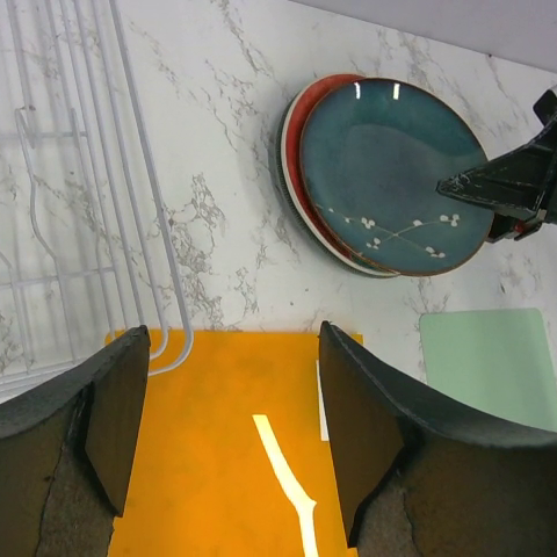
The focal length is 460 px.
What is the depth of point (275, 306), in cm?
42.3
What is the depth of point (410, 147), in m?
0.503
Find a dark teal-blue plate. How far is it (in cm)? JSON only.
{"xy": [382, 139], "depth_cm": 49.3}
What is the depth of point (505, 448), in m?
0.045
